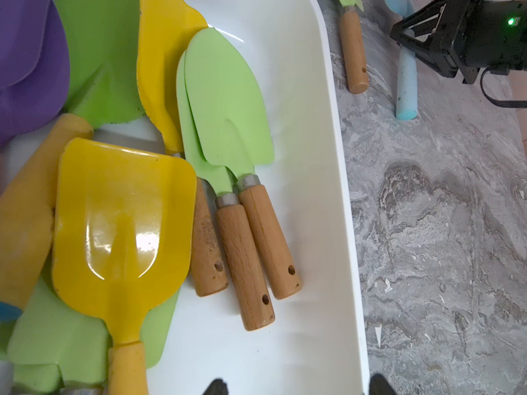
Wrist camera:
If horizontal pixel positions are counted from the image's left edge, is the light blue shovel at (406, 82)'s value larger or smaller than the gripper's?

larger

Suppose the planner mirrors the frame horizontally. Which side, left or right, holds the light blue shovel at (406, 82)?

left

